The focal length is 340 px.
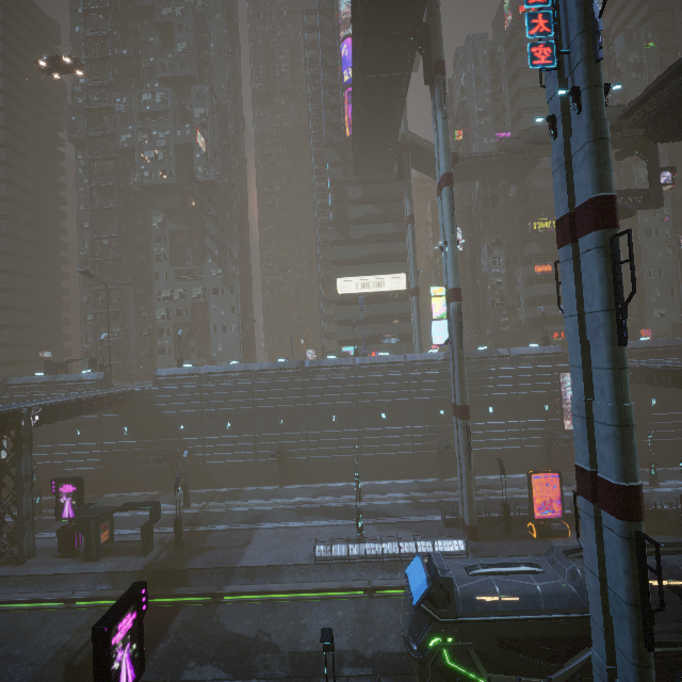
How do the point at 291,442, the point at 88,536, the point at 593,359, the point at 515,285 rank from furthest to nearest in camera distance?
the point at 515,285
the point at 291,442
the point at 88,536
the point at 593,359

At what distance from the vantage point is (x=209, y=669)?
17531mm

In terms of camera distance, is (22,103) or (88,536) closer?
(88,536)

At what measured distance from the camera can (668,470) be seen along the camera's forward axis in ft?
121

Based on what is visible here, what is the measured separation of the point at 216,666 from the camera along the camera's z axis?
17688mm

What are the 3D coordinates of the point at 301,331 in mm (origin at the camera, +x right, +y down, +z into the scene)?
(-9045, -2050, 77188)

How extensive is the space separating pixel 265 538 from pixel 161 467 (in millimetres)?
18704

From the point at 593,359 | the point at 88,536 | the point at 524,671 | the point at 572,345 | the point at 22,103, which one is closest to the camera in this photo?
the point at 593,359

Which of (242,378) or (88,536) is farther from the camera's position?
(242,378)

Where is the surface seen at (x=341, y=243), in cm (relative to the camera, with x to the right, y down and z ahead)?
(8, -1504, 5259)

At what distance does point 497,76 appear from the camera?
171 feet

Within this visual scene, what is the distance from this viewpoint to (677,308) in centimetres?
5028

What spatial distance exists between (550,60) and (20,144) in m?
82.2

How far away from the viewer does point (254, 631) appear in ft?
65.0

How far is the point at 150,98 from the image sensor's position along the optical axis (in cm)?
5262

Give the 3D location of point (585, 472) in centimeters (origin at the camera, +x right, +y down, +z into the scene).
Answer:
(854, 460, 1191)

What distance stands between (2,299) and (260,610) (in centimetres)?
6477

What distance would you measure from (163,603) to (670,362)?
44.5 meters

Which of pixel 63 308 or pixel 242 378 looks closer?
pixel 242 378

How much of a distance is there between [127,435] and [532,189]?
6219cm

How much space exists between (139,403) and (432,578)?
1456 inches

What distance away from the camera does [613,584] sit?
1094cm

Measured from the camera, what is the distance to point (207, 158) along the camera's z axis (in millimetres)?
51750
